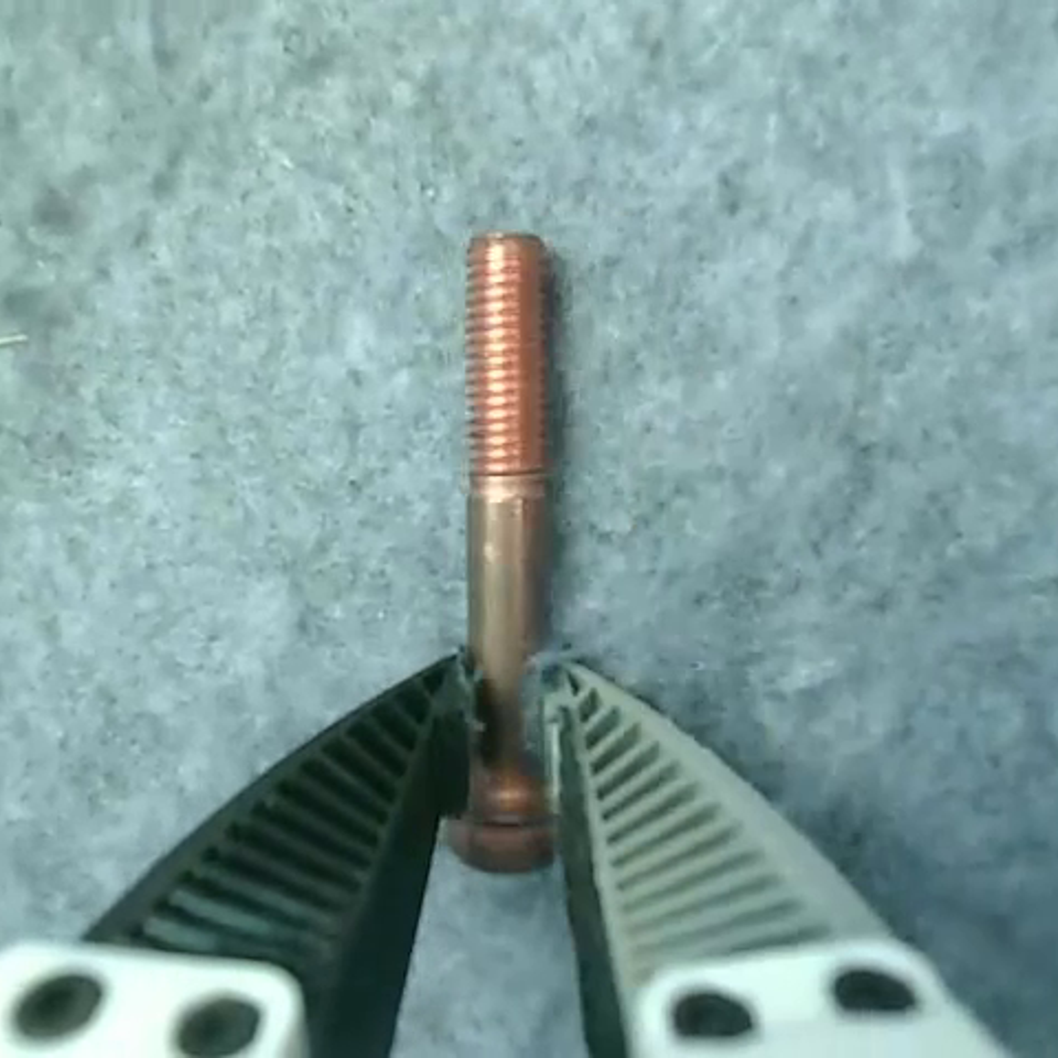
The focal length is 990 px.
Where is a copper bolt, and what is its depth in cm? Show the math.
Position in the image: (505, 827)
Edges: (501, 234), (501, 871)
Span in the image = 871 - 234 = 637 px
Real span ≈ 7.7 cm
Distance from the camera = focal length · real span / span in the image = 990 · 7.7 / 637 = 12.0 cm
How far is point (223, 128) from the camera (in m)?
0.123
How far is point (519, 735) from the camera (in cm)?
12.0
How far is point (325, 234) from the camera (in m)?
0.124
